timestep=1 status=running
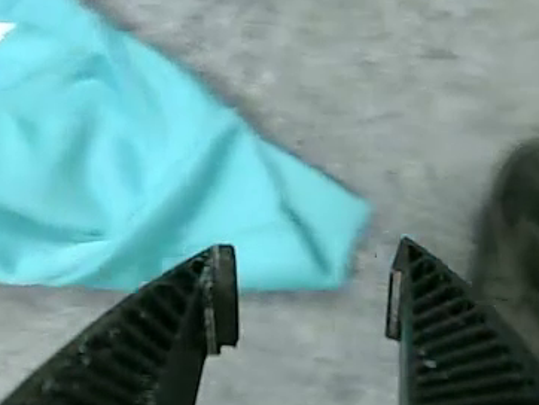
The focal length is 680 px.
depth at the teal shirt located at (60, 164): 20.3 cm
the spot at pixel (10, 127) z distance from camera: 20.1 cm
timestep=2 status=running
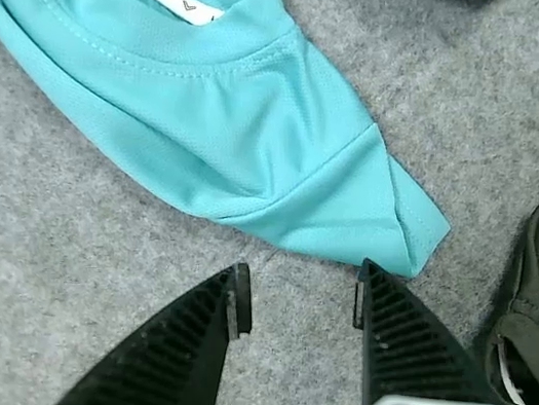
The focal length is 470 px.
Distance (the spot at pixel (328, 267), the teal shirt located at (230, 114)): 7.9 cm
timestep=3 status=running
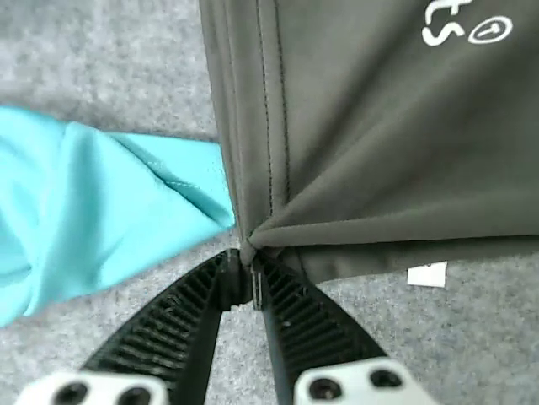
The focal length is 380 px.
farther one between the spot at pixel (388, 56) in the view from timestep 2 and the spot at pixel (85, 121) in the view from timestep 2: the spot at pixel (388, 56) in the view from timestep 2
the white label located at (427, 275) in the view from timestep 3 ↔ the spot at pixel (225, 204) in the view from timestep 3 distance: 8.1 cm
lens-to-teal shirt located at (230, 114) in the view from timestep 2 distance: 17.9 cm
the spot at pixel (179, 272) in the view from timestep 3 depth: 15.2 cm
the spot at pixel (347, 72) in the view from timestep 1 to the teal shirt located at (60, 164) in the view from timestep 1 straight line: 9.6 cm
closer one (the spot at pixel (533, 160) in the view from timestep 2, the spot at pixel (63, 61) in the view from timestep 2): the spot at pixel (63, 61) in the view from timestep 2
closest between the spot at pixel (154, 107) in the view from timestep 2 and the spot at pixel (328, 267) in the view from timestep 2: the spot at pixel (154, 107) in the view from timestep 2
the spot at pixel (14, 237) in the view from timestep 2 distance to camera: 20.2 cm
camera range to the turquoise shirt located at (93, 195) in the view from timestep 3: 13.5 cm
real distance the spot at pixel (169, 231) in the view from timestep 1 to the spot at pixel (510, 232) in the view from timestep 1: 10.7 cm
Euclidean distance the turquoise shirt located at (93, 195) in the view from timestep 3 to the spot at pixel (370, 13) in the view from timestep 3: 11.2 cm
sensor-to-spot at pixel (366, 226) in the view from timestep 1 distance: 22.3 cm
